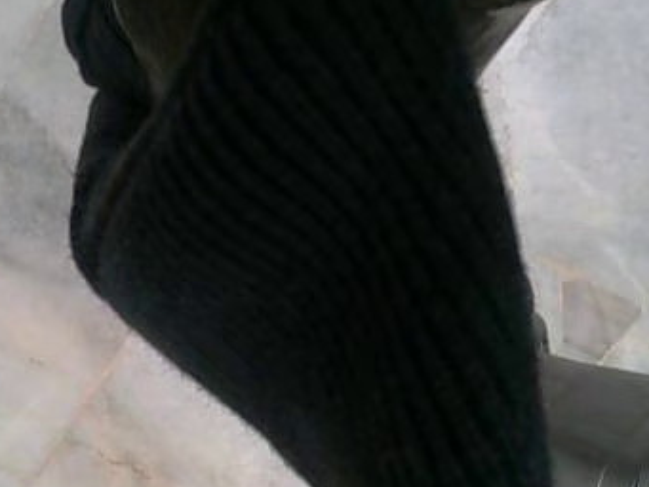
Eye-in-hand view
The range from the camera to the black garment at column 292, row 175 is 8.3 cm.
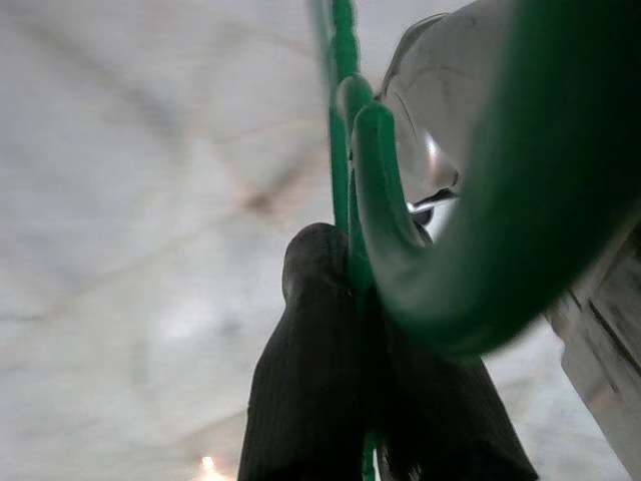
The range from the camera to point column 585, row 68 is 6.1 cm.
